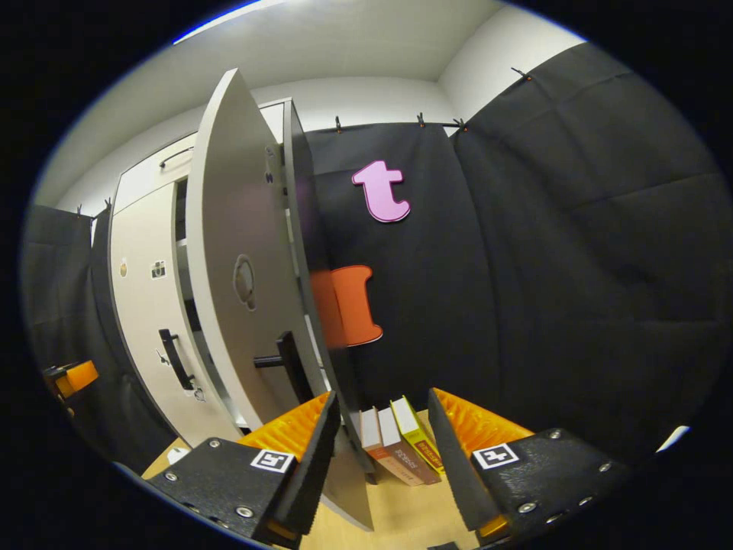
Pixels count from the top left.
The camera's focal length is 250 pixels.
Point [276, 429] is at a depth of 3.2 in.
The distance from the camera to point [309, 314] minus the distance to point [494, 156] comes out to -6.5 in.
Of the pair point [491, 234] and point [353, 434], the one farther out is point [491, 234].
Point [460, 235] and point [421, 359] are 9.1 in apart.
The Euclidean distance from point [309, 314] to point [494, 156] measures 15.3 in.
